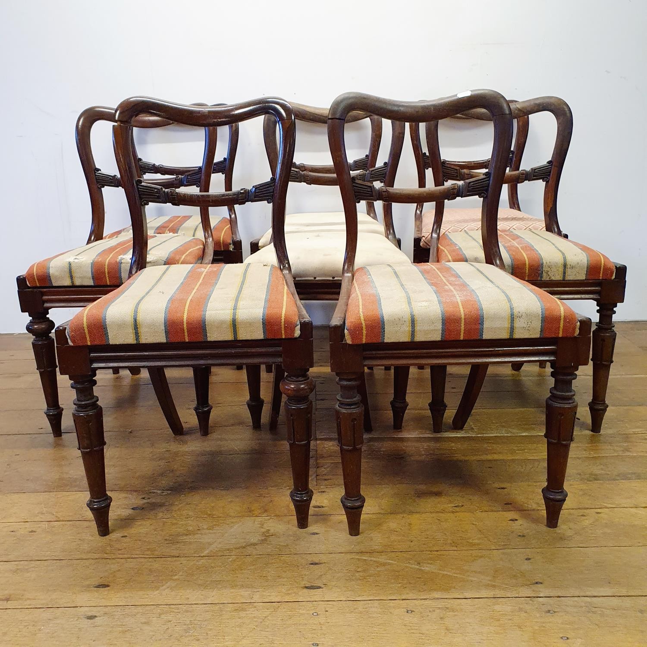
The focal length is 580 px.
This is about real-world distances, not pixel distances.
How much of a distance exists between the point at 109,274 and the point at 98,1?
1.52 metres

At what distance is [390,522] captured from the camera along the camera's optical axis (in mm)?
1276

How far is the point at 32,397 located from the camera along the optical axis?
6.71ft

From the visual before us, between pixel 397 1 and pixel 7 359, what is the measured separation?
225 centimetres

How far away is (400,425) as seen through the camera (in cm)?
172

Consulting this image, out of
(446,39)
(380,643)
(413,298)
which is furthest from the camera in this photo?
(446,39)

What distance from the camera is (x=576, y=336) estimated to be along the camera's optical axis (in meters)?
1.13

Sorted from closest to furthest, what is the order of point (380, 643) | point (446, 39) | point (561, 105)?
1. point (380, 643)
2. point (561, 105)
3. point (446, 39)

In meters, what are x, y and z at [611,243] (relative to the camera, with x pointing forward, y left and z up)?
(2.69, -1.35, 0.37)

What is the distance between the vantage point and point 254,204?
106 inches

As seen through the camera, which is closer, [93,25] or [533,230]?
[533,230]

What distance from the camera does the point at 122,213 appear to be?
2.69 metres

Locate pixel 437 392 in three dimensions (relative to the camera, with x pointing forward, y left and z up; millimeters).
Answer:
(1671, -330, -201)

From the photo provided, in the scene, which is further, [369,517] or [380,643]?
[369,517]

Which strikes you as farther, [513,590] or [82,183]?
[82,183]

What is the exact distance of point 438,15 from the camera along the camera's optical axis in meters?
2.44

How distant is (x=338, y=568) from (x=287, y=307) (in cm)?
52

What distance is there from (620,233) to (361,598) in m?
2.28

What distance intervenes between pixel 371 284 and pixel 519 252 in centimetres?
60

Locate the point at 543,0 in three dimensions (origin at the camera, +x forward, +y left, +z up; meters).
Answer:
(2.42, -0.93, 1.36)

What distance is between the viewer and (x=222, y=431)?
5.77ft

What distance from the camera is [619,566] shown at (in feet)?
3.65

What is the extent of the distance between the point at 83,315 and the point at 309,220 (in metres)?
1.20
